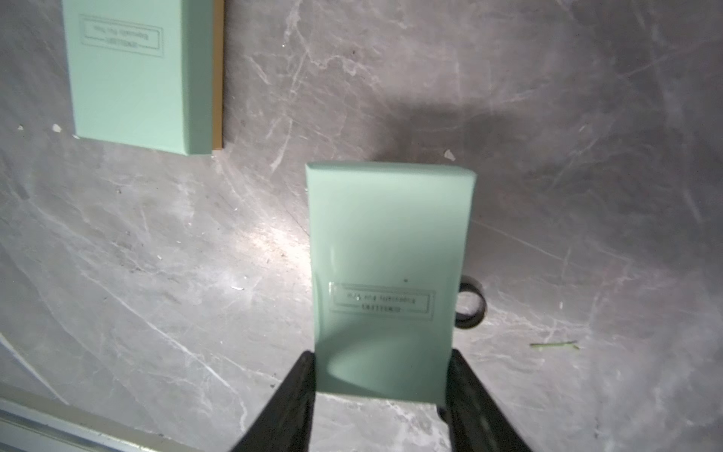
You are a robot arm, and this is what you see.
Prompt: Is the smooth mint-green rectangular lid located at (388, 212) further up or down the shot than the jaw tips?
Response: up

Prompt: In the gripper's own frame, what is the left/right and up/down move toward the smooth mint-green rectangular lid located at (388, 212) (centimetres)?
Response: right by 0.4, up by 5.6

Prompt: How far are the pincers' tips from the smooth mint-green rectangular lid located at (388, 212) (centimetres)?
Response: 5.7

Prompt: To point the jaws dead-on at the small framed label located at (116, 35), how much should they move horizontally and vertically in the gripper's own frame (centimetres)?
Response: left by 10.1, up by 10.4

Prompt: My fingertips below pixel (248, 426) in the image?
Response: no

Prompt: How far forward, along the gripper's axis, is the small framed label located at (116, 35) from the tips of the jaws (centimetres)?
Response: 5.6

